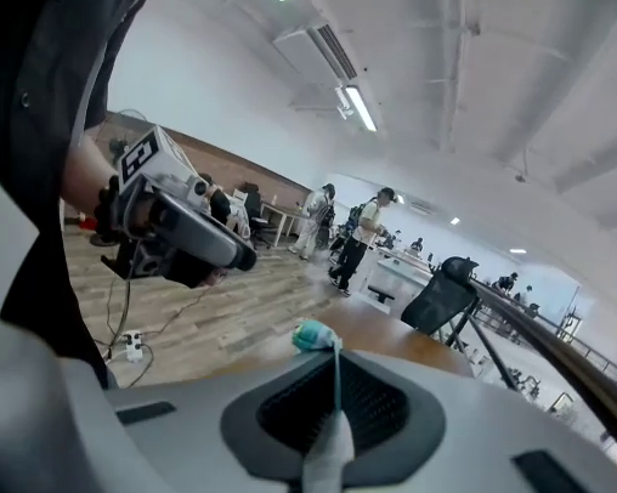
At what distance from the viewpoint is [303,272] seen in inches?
115.14

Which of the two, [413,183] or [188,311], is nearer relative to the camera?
[188,311]

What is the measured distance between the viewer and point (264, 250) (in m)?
3.291

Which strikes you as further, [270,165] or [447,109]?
[270,165]

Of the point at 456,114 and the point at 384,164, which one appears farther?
the point at 384,164

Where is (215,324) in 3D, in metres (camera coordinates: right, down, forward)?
(-0.729, 0.586, 1.288)

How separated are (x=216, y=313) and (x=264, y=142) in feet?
10.086

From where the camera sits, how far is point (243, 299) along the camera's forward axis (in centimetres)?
173.9

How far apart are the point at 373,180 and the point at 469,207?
2.244 m

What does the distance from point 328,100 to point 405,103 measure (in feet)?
4.769

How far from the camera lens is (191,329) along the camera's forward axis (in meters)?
1.155

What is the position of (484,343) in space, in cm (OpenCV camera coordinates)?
(88.4, 49.4, 59.9)

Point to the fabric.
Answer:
(326, 468)

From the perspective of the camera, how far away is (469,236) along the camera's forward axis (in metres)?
3.920

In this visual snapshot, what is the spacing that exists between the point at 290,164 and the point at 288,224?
57.88 inches

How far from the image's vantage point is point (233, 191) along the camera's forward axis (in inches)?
127.82

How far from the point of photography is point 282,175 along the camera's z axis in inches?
151.48

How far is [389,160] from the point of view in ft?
12.443
